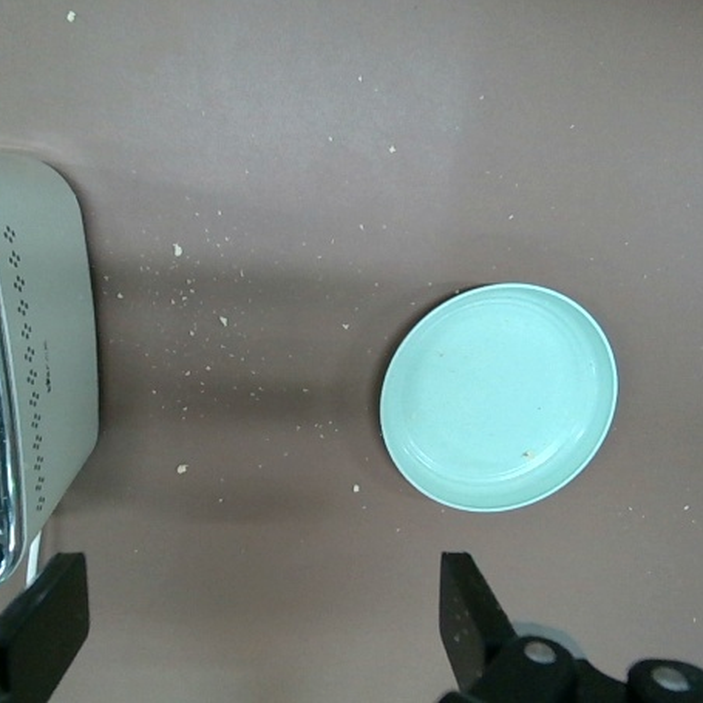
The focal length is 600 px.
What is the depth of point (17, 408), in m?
0.31
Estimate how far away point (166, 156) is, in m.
0.45
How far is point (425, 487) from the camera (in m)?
0.51
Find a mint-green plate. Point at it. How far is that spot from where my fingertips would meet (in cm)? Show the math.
Where the fingertips would meet: at (265, 565), depth ≈ 16.4 cm
Mint-green plate: at (499, 393), depth ≈ 50.9 cm
Ahead = object depth − fingertip depth = 50.9 − 16.4 = 34.5 cm
Right of the fingertips ≈ 17.7 cm
Down from the fingertips ≈ -1.6 cm
Distance = √(ahead² + right² + down²) = √(34.5² + 17.7² + (-1.6)²) = 38.8 cm
